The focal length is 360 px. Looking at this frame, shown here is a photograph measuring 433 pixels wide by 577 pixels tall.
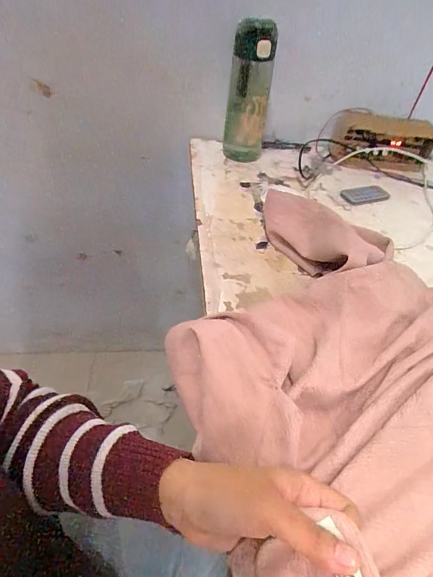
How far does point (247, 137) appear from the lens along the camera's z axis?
29.36 inches

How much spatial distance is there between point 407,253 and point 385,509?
1.297 ft

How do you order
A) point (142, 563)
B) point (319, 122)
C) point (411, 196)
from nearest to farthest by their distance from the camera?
1. point (142, 563)
2. point (411, 196)
3. point (319, 122)

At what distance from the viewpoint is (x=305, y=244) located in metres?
0.494

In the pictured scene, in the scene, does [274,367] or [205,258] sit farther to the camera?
[205,258]

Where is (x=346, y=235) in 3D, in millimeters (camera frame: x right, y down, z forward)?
(157, -65, 432)

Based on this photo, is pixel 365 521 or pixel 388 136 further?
pixel 388 136

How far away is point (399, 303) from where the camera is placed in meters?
0.365

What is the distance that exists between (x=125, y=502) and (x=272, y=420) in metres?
0.126

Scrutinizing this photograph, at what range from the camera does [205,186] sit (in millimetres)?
629

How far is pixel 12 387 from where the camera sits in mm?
317

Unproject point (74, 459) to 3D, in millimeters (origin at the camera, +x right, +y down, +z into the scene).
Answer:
(-107, 129, 270)

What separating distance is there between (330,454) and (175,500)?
127 mm

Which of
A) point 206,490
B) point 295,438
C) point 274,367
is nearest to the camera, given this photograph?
point 206,490

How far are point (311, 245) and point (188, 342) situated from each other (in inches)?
9.51

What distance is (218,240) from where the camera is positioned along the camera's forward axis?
52.6cm

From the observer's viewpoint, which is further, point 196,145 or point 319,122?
point 319,122

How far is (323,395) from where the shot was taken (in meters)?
0.309

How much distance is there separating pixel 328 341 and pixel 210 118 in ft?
1.712

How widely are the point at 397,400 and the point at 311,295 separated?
0.137 meters

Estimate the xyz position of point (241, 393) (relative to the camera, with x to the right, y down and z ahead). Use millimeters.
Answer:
(21, 90, 304)

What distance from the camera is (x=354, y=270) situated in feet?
1.219

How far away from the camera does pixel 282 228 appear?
1.687 ft
